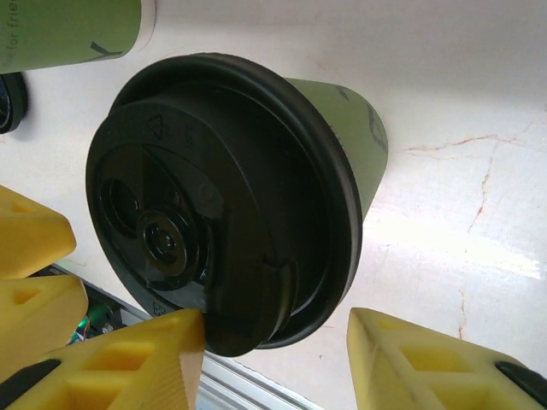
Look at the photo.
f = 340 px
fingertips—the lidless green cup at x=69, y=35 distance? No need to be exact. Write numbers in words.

seven inches

